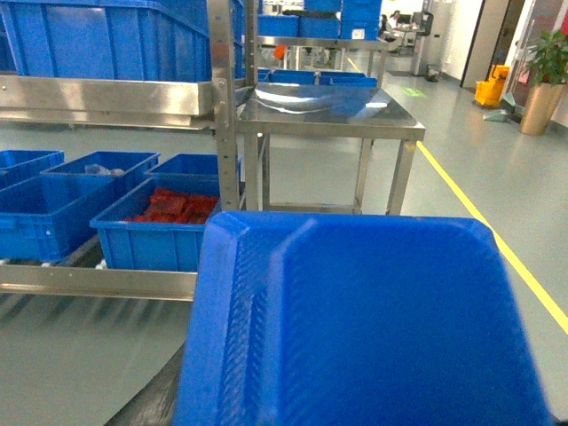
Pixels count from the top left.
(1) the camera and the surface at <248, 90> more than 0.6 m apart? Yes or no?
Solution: yes
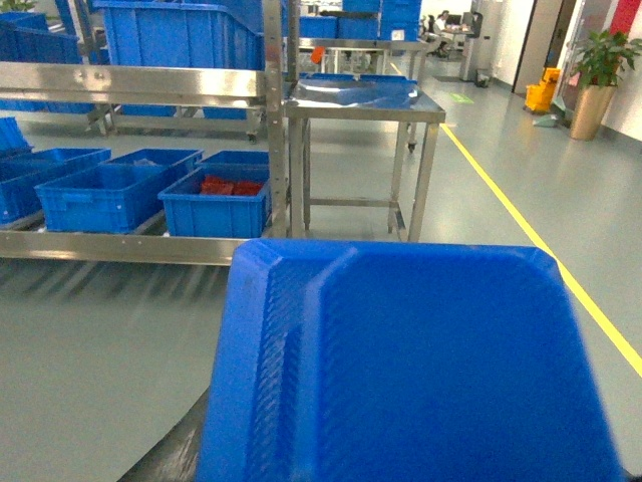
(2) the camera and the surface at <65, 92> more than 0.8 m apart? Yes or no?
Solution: yes
